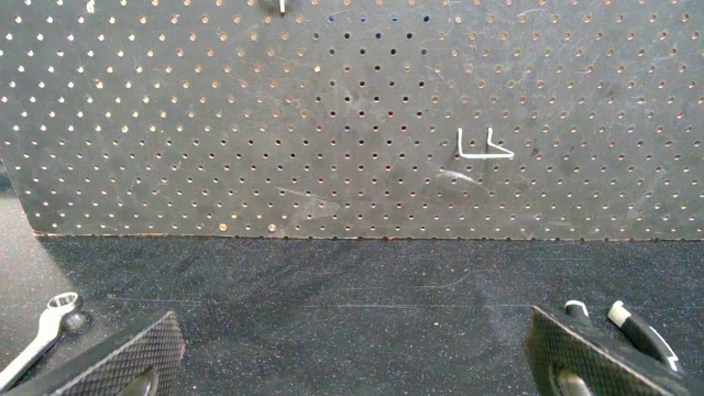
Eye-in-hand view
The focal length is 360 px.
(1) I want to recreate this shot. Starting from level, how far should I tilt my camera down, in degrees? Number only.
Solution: 31
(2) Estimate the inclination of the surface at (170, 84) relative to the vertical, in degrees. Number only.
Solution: 7
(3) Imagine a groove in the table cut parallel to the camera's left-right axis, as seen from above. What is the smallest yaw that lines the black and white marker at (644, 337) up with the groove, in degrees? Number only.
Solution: 81
